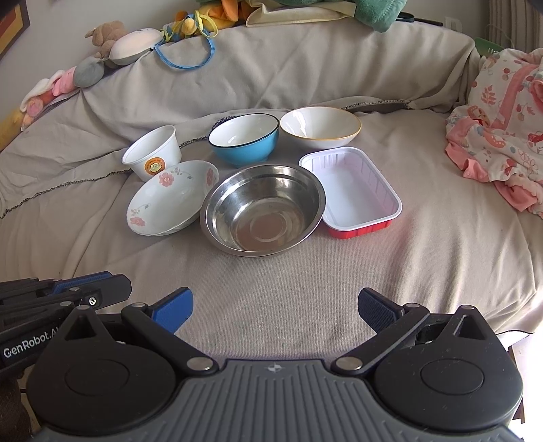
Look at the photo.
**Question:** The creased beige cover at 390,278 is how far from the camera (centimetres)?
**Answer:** In camera coordinates, the creased beige cover at 390,278 has a depth of 29.9 centimetres.

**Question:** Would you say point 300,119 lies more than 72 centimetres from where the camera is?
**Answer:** no

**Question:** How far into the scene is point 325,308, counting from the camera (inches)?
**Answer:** The z-distance from the camera to point 325,308 is 11.6 inches.

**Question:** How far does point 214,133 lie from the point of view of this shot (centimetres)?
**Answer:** The camera is separated from point 214,133 by 48.1 centimetres.

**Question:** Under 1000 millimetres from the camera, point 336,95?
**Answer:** yes

